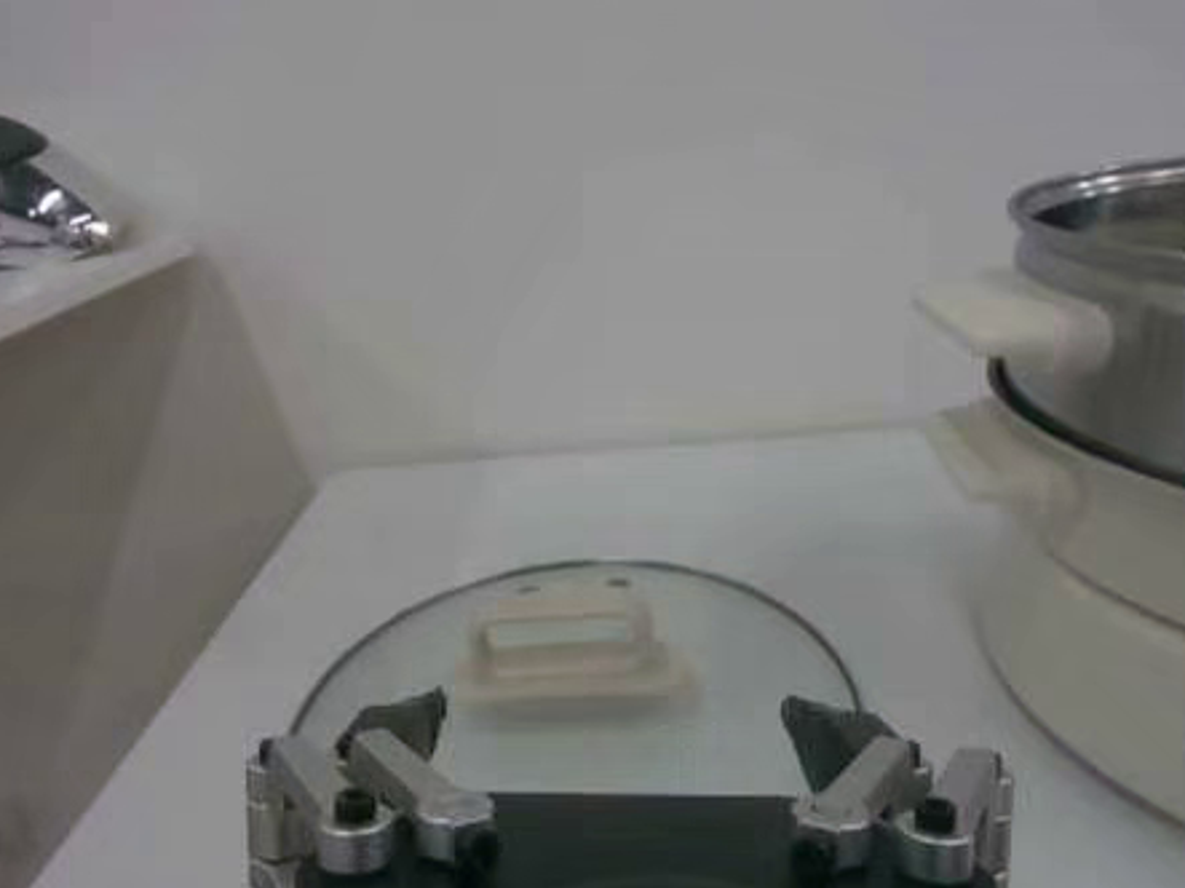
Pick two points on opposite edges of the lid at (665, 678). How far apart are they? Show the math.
Actual span ≈ 28.5 cm
Edges: (325, 678), (849, 678)
Span in the image = 849 - 325 = 524 px
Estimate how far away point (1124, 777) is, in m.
0.35
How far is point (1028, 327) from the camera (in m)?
0.31
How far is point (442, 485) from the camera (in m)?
0.70
